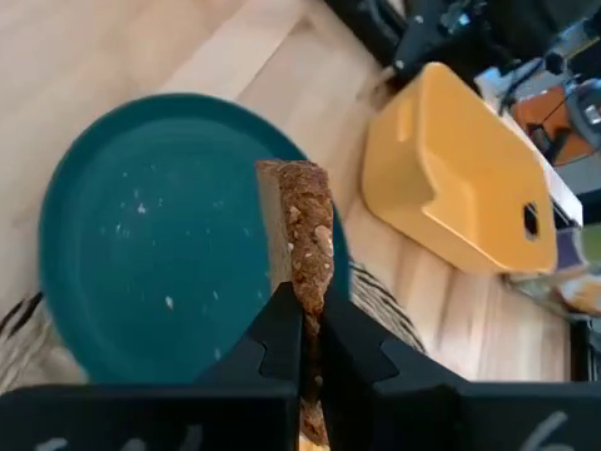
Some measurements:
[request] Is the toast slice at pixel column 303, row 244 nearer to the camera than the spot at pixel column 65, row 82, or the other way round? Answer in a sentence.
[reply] Between the spot at pixel column 65, row 82 and the toast slice at pixel column 303, row 244, the one closer to the camera is the toast slice at pixel column 303, row 244.
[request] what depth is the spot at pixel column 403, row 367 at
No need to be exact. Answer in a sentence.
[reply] The camera is separated from the spot at pixel column 403, row 367 by 6 cm.
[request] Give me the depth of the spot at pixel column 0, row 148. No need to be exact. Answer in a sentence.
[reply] The camera is separated from the spot at pixel column 0, row 148 by 20 cm.
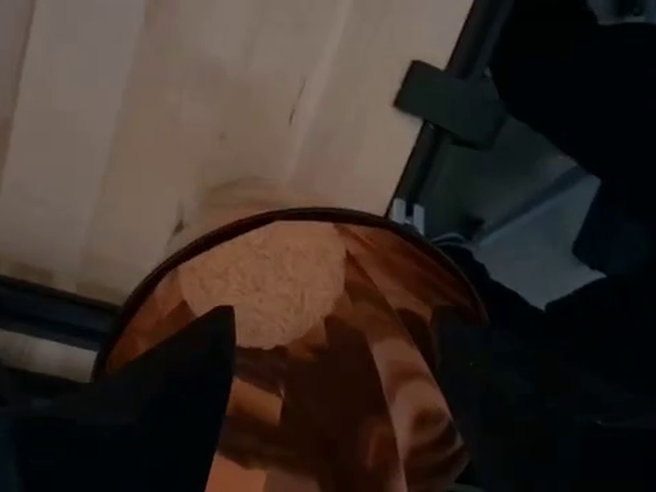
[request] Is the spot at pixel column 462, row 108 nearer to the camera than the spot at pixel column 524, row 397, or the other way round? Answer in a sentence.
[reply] Between the spot at pixel column 524, row 397 and the spot at pixel column 462, row 108, the one closer to the camera is the spot at pixel column 524, row 397.
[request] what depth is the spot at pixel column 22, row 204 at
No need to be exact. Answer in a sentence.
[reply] The camera is separated from the spot at pixel column 22, row 204 by 22 cm.
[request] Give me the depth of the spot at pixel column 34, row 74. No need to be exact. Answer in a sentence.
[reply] The camera is separated from the spot at pixel column 34, row 74 by 20 cm.
